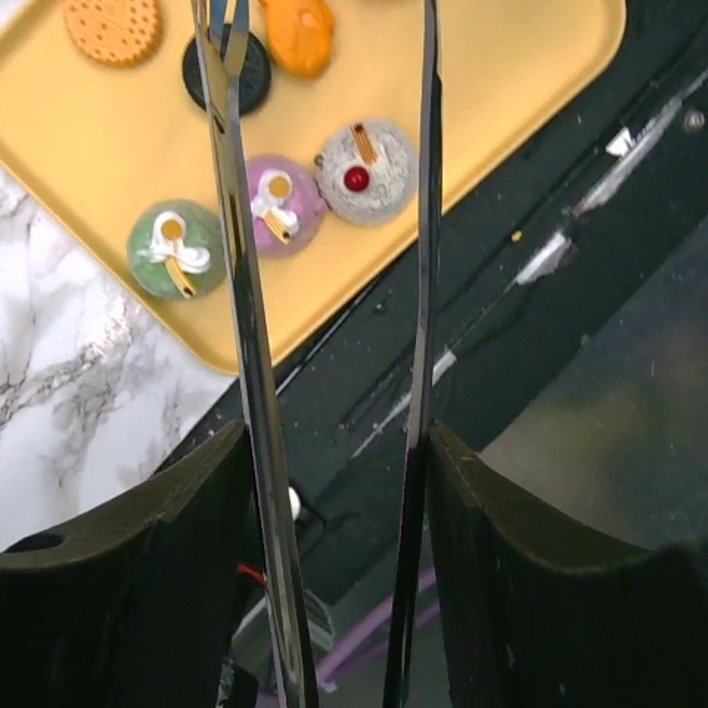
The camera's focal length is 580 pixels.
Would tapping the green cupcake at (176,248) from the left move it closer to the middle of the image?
Yes
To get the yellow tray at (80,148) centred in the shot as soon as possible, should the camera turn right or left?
Left
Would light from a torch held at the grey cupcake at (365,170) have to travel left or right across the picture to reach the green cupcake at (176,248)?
Left
